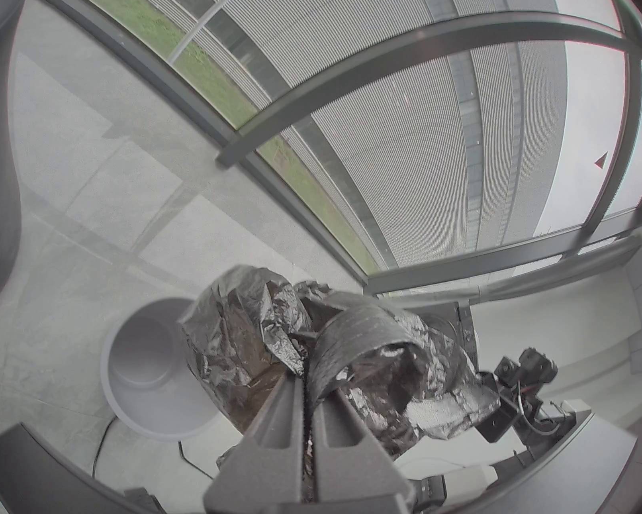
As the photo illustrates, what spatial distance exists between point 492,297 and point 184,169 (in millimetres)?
2159

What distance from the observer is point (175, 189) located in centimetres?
50.9

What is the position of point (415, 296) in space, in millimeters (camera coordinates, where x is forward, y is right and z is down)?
(1775, 852, 349)

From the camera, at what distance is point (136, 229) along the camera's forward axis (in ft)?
1.302

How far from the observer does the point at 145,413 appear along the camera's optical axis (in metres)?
0.302

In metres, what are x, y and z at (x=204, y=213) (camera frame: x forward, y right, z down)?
(0.591, -0.369, -0.141)

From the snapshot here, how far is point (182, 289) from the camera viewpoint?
48.4 centimetres

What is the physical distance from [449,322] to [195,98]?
192.9 cm

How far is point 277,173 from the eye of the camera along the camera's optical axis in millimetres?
898

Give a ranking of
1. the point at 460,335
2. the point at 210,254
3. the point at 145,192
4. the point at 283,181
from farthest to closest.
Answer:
the point at 460,335 → the point at 283,181 → the point at 210,254 → the point at 145,192

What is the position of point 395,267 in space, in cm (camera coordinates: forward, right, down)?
(163.4, 60.4, 8.3)

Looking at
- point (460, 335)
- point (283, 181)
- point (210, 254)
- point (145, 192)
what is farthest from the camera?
point (460, 335)

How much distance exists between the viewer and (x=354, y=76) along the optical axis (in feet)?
1.489

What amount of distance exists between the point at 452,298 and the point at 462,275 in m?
0.277

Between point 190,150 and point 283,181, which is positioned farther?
point 283,181

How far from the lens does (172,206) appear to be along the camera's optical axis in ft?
1.626

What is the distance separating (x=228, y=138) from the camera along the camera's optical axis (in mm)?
673

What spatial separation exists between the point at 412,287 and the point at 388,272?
0.229 m

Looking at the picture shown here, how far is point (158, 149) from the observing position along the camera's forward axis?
467 mm

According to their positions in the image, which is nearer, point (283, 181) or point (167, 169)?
point (167, 169)

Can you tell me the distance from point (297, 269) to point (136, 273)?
68.1 centimetres

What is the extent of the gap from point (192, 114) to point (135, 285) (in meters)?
0.619

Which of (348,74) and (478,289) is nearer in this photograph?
(348,74)
